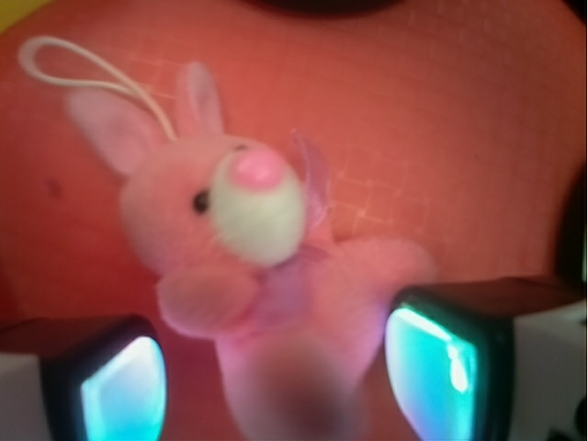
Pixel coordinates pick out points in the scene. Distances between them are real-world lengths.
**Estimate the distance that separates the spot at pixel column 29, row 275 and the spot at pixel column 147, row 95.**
About 6.0 centimetres

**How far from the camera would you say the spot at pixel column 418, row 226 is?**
About 8.7 centimetres

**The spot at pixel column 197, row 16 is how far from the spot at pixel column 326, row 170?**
About 6.0 centimetres

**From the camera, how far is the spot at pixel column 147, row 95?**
About 8.3 centimetres

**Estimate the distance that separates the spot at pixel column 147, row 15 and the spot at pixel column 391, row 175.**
About 8.7 centimetres

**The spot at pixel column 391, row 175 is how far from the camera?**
About 8.7 centimetres

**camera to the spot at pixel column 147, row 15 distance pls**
About 8.5 centimetres

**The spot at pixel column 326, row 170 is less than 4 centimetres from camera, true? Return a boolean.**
False

